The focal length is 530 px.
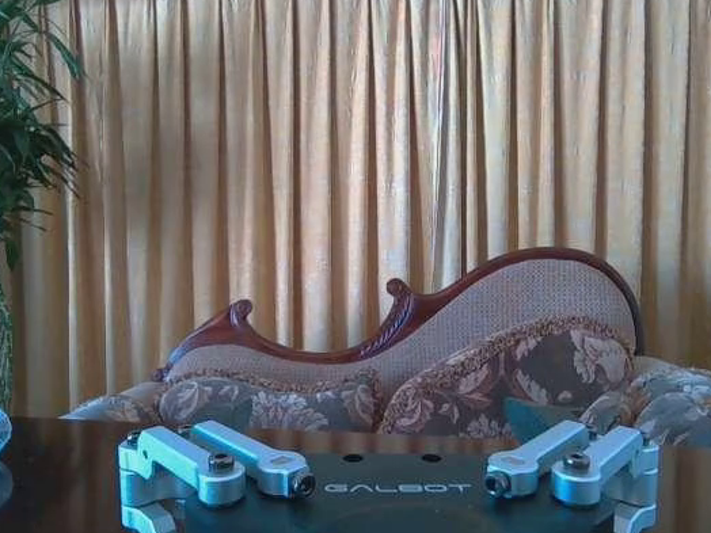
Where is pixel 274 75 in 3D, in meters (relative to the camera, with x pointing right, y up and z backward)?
(-0.371, 0.880, -2.471)

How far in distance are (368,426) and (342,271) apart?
37.64 inches

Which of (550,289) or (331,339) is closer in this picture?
(550,289)

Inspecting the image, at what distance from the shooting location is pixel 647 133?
7.506ft

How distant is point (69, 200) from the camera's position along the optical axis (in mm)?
2579

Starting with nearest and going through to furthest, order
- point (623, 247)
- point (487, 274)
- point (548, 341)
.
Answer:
point (548, 341)
point (487, 274)
point (623, 247)

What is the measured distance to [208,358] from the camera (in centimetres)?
185.0

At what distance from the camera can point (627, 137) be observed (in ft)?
7.53

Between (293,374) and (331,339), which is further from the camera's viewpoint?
(331,339)

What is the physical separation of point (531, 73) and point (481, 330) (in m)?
1.28

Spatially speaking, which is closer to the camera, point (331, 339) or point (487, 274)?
point (487, 274)

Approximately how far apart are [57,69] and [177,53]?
0.61 m

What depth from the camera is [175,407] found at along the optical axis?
162.6 cm

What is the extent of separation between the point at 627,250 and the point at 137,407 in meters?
2.03

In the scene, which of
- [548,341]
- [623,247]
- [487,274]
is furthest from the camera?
[623,247]

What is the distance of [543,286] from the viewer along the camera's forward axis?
174.5cm

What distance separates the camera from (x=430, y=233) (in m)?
2.37

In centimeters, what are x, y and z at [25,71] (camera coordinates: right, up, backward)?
(-131.1, 77.6, -211.3)

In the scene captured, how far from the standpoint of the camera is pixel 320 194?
2432 mm

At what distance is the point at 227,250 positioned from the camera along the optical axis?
2528 millimetres

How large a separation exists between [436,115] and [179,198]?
1.25 m

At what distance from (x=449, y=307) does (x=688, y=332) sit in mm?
1193

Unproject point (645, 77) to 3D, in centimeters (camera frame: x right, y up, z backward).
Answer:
(124.1, 80.8, -229.0)
